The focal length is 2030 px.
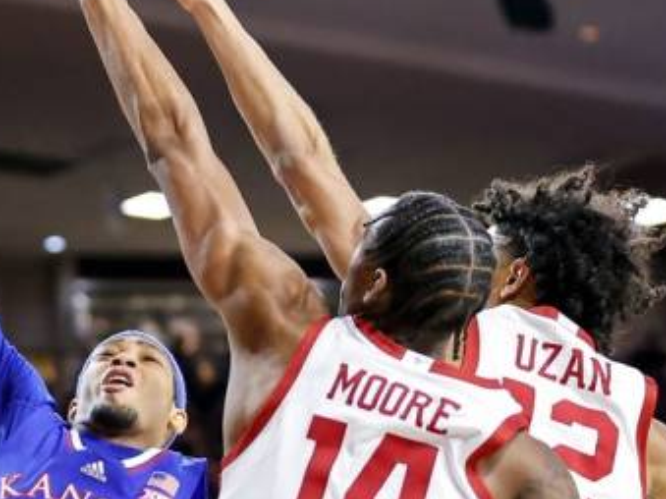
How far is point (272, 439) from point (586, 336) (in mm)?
1023

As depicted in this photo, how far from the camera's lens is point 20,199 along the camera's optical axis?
18.2 metres

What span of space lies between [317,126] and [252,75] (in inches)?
8.7

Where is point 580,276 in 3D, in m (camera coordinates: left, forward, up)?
(-0.51, 4.13, -0.05)

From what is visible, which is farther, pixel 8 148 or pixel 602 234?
pixel 8 148

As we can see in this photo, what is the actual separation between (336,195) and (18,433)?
1.24 m

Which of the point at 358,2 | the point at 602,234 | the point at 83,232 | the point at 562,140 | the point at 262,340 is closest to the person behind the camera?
the point at 262,340

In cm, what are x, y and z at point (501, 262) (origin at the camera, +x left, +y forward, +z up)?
(-35, 414, -3)

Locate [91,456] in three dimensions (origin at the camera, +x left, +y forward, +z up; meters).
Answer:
(0.57, 4.80, -0.49)

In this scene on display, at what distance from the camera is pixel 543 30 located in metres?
12.3

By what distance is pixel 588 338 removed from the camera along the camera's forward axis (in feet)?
13.0

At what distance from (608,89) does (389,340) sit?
12092mm

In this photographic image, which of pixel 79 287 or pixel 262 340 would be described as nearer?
pixel 262 340

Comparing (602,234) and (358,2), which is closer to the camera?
(602,234)

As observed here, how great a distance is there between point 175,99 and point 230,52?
394 mm

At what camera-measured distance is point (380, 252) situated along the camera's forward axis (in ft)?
10.6

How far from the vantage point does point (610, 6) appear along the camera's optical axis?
13308 mm

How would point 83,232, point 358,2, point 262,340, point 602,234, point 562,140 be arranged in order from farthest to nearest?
point 83,232, point 562,140, point 358,2, point 602,234, point 262,340

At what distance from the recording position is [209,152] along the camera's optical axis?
3.52 meters

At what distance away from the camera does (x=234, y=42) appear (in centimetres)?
401

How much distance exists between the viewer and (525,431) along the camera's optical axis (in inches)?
125

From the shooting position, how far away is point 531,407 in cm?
378

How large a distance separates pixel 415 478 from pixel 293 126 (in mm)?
1138
